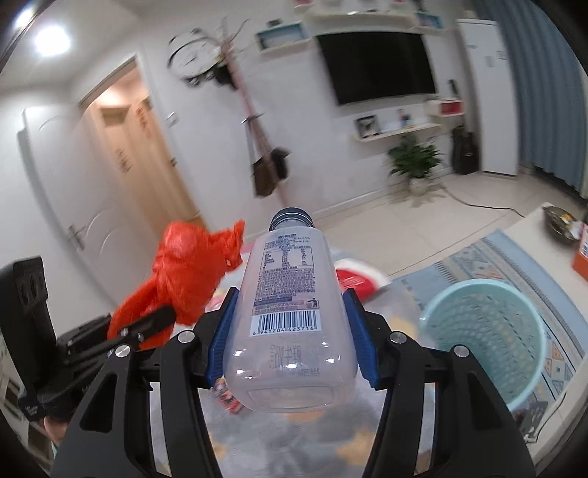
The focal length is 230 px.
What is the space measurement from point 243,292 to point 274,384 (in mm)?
48

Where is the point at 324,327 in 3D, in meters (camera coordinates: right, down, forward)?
(0.012, 0.034, 0.084)

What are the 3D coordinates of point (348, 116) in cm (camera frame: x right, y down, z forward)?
(43.7, -98.9, 159.9)

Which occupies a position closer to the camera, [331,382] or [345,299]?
[331,382]

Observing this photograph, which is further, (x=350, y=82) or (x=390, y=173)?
(x=390, y=173)

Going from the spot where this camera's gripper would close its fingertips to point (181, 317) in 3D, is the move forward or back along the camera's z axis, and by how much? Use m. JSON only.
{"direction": "forward", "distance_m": 0.021}

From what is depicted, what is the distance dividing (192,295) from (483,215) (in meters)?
1.965

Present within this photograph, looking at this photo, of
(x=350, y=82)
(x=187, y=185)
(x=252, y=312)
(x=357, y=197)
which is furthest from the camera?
(x=357, y=197)

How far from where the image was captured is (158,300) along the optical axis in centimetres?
14.6

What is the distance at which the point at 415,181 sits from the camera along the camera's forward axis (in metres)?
1.719

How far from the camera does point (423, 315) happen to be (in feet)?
1.071

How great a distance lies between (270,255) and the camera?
0.404ft

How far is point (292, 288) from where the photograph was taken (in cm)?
9.9

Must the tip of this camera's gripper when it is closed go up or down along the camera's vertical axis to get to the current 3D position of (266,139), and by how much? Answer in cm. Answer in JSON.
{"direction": "up", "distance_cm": 69.6}

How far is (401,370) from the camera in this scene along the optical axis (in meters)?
0.058

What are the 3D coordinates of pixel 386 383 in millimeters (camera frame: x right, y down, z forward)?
(32, 49, 61)

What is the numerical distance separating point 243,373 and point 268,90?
5.896 feet

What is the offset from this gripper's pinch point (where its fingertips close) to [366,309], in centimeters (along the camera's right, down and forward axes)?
(10.0, 6.0, 16.2)

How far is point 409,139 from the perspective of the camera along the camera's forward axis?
1.725 m

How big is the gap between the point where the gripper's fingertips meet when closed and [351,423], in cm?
17.7

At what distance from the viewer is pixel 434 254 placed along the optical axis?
1235 millimetres

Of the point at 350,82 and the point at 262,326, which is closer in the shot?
the point at 262,326

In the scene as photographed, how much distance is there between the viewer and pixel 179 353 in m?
0.063

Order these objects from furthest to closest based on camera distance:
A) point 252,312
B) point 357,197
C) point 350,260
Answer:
point 357,197 → point 350,260 → point 252,312

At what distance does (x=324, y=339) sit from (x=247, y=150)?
1748 millimetres

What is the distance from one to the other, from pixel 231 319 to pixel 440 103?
2317mm

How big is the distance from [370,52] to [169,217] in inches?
131.05
